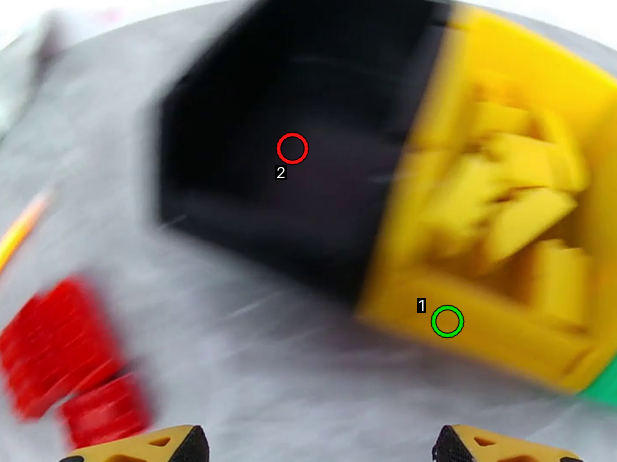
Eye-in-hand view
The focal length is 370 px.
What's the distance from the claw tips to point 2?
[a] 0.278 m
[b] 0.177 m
b

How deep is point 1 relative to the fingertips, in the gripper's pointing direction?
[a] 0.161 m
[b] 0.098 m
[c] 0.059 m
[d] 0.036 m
c

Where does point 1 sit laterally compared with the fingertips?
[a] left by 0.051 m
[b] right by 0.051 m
b

